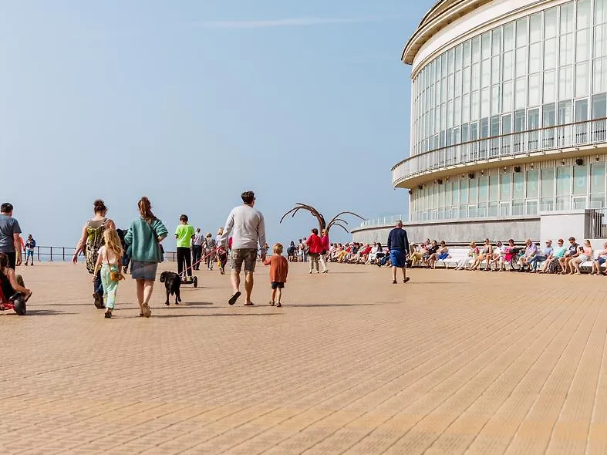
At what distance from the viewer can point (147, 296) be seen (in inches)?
501

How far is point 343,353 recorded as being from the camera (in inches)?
332

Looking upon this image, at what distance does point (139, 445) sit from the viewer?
4.61m

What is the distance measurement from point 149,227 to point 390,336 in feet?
15.3

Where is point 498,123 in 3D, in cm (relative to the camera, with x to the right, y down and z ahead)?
(1035, -554, 4439)

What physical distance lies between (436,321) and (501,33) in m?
35.7

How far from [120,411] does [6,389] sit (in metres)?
1.32

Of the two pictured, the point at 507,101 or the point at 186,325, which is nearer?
the point at 186,325

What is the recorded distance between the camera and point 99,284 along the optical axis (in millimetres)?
14360

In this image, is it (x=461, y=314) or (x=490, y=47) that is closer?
(x=461, y=314)

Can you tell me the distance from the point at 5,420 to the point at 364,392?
2485mm

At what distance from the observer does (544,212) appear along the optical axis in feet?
119

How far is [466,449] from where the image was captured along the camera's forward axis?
4.47m

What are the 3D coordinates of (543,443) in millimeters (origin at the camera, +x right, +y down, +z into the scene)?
(1326, 1197, 4565)

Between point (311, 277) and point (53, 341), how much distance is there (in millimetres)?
19722

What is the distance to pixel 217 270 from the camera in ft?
120

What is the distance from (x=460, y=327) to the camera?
11051mm

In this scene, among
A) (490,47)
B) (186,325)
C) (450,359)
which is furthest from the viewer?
(490,47)

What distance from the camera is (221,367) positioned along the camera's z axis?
7531mm

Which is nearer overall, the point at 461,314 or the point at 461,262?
the point at 461,314

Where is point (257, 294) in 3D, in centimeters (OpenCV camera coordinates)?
(-100, 145, 1830)

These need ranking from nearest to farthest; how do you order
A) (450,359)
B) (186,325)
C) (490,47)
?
(450,359), (186,325), (490,47)

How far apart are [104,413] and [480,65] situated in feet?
142
